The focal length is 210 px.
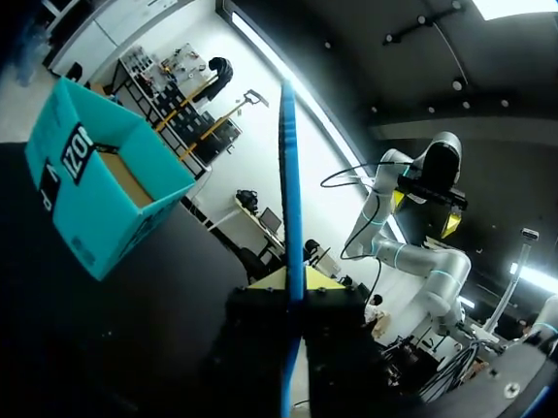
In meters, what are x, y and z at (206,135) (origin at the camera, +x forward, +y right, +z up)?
(2.155, -0.854, 0.836)

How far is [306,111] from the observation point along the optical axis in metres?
3.00

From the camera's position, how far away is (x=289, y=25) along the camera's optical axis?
2348 millimetres

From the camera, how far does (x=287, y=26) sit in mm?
2351

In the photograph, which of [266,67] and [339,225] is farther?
[339,225]

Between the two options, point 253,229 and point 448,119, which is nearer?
point 448,119

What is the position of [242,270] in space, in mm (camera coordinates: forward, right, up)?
(829, -157, -258)

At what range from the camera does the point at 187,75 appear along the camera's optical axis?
2480 mm

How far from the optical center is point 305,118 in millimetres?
3027

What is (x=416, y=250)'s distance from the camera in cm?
52.5

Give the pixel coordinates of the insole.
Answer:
(291, 210)

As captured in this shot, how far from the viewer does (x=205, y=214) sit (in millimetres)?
3039

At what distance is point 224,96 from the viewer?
2.70m

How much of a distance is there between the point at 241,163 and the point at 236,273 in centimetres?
247.2

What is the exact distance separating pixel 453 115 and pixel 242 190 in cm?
306.1

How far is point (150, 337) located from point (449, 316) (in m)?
0.81

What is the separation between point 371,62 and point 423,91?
89.1cm

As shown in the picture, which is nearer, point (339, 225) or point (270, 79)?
point (270, 79)
